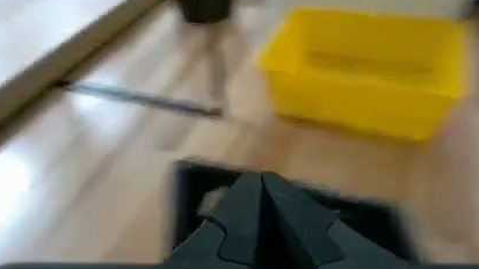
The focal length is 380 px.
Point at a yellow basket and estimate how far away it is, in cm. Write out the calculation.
Pixel: (353, 93)
Endpoints: (262, 66), (468, 84)
Span in pixels = √((468 - 262)² + (84 - 66)²) = 207 px
True span ≈ 14.5 cm
Distance from the camera = focal length · true span / span in pixels = 380 · 14.5 / 207 = 26.6 cm
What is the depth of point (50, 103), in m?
0.395
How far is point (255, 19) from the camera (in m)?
0.497
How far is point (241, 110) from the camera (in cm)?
35.2
